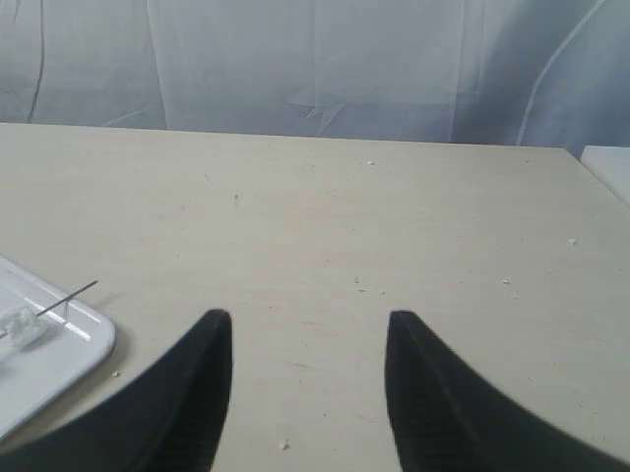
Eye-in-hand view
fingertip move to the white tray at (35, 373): 0.180 m to the left, then 0.138 m down, then 0.166 m forward
